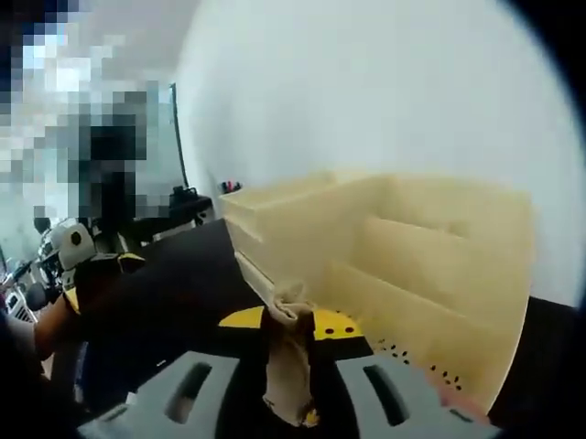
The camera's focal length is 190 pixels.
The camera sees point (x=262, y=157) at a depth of 55.8 cm.
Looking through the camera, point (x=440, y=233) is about 14.9 cm away.
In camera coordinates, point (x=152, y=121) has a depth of 172.6 cm.
